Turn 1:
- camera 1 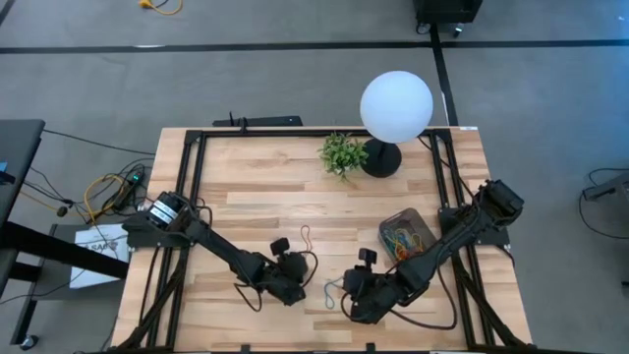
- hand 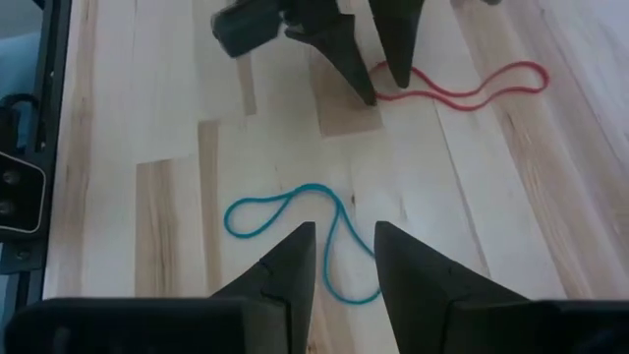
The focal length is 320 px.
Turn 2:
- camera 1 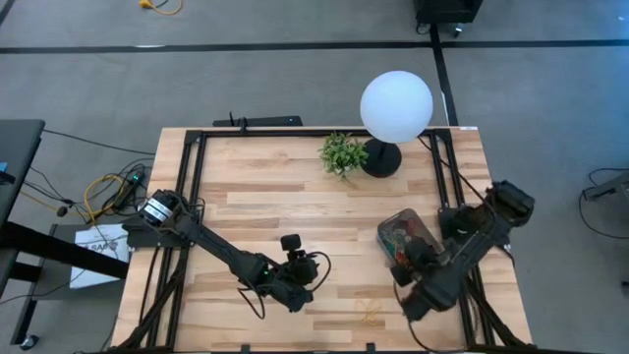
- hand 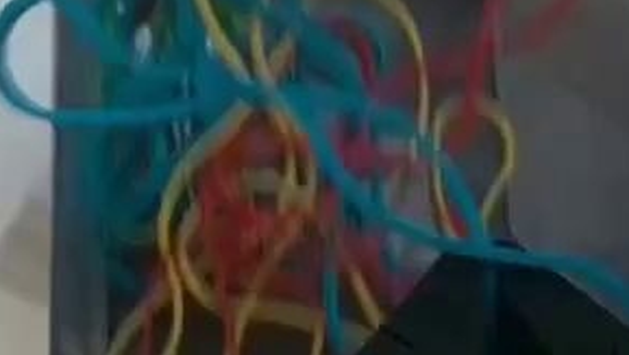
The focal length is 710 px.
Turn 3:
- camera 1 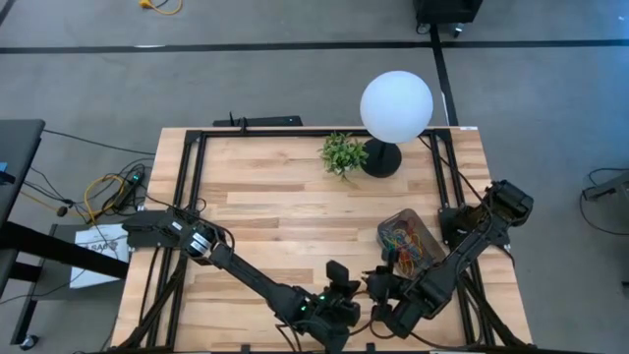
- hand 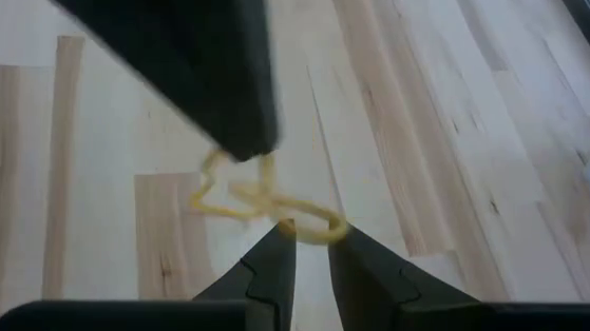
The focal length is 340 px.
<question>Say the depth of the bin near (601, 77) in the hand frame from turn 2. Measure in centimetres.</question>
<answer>24.1</answer>
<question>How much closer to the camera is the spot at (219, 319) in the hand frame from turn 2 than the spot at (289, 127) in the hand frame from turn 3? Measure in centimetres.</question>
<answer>5.8</answer>
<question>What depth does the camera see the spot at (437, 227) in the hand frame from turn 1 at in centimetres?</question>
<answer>21.3</answer>
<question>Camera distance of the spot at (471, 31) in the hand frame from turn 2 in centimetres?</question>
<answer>23.3</answer>
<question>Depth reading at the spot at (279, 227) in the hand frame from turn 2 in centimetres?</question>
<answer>20.1</answer>
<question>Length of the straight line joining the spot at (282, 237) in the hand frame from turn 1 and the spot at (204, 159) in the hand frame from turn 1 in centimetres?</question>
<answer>7.8</answer>
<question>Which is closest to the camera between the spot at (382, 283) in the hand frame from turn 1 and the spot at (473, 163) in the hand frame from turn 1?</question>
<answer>spot at (382, 283) in the hand frame from turn 1</answer>
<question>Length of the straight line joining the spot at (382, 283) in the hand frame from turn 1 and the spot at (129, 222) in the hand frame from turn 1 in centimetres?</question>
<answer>18.1</answer>
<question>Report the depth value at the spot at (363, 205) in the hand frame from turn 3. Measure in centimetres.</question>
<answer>25.0</answer>
